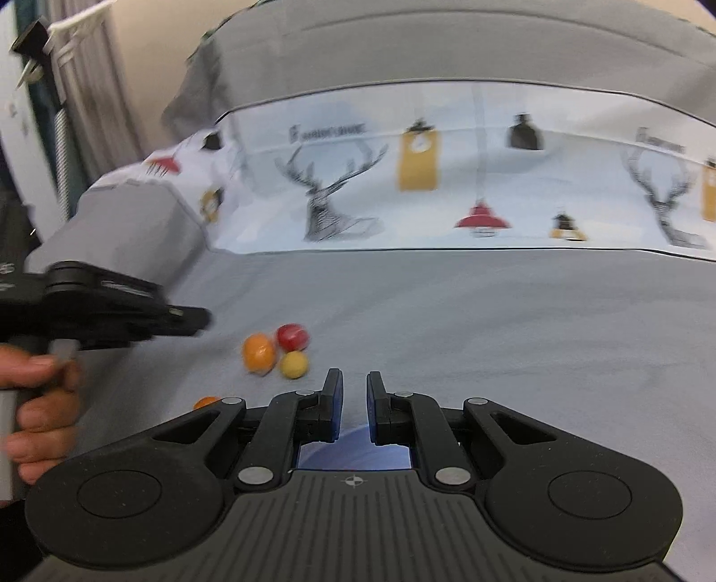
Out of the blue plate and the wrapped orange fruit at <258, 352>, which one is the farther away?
the wrapped orange fruit
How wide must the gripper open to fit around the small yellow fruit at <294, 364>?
1.2 inches
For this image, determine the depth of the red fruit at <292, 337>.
13.1 inches
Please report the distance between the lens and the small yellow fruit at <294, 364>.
12.3 inches
